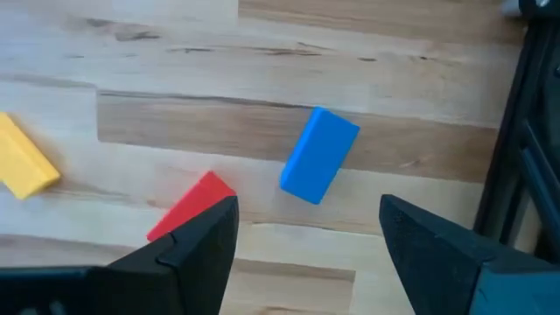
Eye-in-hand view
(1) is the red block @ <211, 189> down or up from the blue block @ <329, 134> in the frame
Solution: down
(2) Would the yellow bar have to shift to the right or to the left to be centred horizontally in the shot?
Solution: right
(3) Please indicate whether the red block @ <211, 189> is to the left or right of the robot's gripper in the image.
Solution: left
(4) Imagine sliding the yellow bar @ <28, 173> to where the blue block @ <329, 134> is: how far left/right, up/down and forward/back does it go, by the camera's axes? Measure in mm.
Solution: right by 223 mm / up by 27 mm / back by 25 mm
